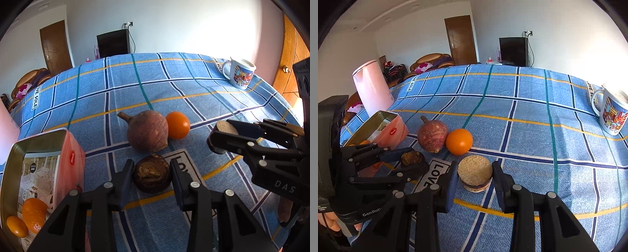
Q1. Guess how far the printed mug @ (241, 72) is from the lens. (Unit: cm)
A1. 25.4 cm

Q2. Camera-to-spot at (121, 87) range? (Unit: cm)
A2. 25.0 cm

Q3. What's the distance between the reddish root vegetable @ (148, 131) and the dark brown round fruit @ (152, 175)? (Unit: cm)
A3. 4.3 cm

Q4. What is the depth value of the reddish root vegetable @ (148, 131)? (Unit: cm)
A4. 11.7 cm

